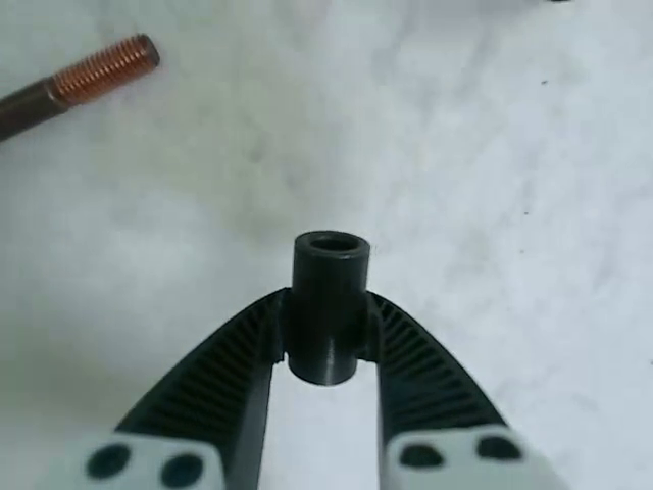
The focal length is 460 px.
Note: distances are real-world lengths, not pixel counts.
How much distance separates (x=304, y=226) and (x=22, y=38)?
96mm

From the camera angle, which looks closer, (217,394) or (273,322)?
(217,394)

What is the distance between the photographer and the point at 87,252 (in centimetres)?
14.8

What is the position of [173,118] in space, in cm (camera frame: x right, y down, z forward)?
(-4.8, -3.7, 13.7)

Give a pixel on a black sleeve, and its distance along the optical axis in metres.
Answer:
(331, 260), 0.111 metres

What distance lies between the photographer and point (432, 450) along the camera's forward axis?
76 millimetres

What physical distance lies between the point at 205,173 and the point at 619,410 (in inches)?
6.55

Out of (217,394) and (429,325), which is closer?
(217,394)

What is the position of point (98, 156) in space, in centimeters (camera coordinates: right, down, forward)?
(-7.2, -2.7, 14.0)

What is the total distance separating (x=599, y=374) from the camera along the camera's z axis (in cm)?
16.2

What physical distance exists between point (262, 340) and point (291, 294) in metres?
0.017

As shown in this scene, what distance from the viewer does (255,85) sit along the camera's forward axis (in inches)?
5.28

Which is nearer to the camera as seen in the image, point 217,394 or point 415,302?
point 217,394

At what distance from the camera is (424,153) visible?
0.459 feet

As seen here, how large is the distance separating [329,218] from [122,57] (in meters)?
0.073

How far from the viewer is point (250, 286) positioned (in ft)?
0.500

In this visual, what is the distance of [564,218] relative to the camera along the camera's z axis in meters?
0.146

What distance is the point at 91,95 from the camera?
12.9 centimetres
